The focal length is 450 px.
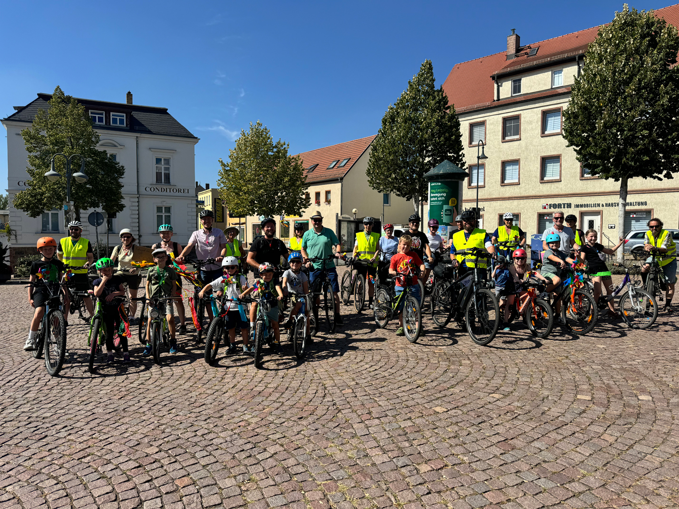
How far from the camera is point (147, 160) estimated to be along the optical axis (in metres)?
35.3

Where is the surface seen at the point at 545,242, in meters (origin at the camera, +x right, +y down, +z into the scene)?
(3.60, -0.21, 7.87)

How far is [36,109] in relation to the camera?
32.8m

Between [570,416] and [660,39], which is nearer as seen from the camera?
[570,416]

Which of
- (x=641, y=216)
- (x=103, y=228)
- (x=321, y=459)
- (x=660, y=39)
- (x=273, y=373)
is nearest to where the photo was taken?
(x=321, y=459)

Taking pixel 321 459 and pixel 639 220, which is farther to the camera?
pixel 639 220

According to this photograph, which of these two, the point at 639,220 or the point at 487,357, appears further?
the point at 639,220

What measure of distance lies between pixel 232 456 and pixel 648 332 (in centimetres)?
716

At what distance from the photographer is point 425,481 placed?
312 cm

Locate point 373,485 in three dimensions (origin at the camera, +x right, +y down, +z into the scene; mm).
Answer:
(234, 1584, 3084)

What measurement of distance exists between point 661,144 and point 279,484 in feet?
70.6

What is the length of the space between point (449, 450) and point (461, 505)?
683 mm

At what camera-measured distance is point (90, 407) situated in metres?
4.52

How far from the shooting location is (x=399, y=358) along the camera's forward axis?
613 cm

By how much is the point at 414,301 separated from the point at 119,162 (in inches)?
1290

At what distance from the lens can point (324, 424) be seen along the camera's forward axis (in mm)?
4066

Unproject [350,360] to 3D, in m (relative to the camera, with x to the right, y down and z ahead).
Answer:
(0.15, 1.43, 6.06)

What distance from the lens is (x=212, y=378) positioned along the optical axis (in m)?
5.37

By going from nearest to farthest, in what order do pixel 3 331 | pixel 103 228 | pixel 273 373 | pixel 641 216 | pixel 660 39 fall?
pixel 273 373 < pixel 3 331 < pixel 660 39 < pixel 641 216 < pixel 103 228

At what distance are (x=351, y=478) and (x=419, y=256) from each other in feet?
19.4

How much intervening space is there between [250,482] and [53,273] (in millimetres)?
4648

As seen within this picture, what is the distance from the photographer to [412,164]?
87.7 feet

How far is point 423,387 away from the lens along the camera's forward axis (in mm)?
4988
